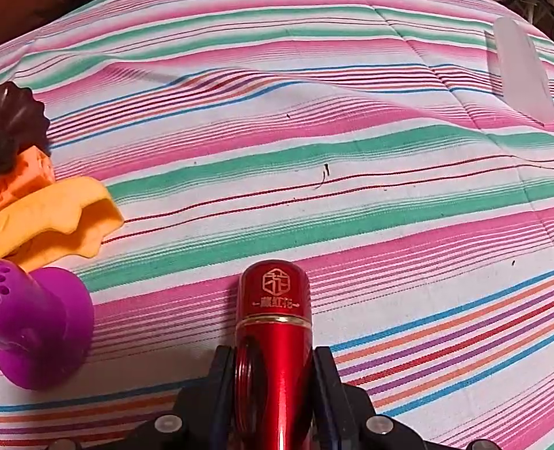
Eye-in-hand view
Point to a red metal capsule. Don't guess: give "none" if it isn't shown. (274, 362)
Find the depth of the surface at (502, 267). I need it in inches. 5.8
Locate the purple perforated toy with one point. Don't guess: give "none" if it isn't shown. (29, 322)
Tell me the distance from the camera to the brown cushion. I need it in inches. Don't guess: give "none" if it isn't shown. none
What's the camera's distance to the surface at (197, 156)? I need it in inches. 6.9
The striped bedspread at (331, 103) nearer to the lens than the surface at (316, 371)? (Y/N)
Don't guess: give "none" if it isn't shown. N.
